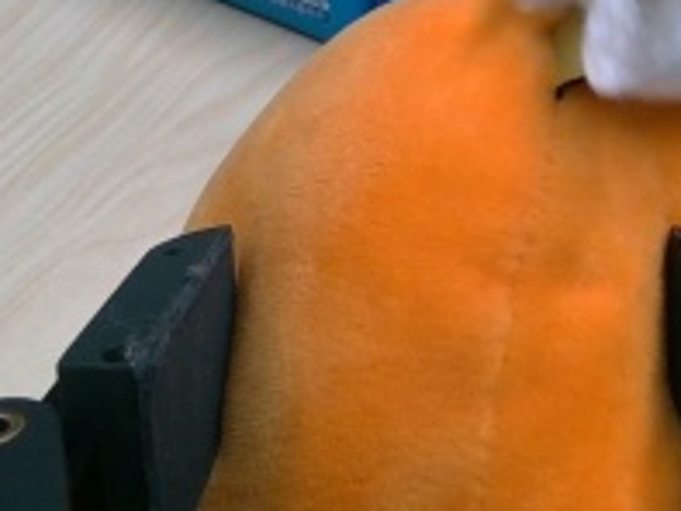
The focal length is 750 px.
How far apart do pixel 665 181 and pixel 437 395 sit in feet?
0.130

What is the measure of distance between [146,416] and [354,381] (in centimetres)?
2.4

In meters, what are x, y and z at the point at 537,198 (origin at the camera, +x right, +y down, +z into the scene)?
(0.023, -0.007, 0.087)

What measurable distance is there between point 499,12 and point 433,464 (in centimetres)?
5.9

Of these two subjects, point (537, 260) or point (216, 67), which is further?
point (216, 67)

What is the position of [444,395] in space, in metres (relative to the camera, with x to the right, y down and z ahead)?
(0.011, 0.015, 0.081)

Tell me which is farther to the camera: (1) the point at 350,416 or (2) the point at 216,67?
(2) the point at 216,67

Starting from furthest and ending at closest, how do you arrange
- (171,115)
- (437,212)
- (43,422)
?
(171,115), (437,212), (43,422)

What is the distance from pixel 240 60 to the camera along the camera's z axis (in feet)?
0.915

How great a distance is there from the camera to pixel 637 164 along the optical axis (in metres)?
0.090

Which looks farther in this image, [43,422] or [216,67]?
[216,67]

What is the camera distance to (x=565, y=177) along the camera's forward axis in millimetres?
88

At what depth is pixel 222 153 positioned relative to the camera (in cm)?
24.5

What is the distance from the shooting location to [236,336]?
9.2 centimetres

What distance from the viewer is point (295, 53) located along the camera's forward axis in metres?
0.283

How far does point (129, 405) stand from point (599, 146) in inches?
2.39

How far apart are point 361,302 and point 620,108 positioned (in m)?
0.041

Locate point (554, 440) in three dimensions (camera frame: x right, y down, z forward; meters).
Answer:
(0.023, 0.020, 0.079)

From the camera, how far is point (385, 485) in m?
0.079

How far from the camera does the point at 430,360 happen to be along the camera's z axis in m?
0.082

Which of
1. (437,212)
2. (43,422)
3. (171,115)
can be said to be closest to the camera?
(43,422)

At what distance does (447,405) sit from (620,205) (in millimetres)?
32

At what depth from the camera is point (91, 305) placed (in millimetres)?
204
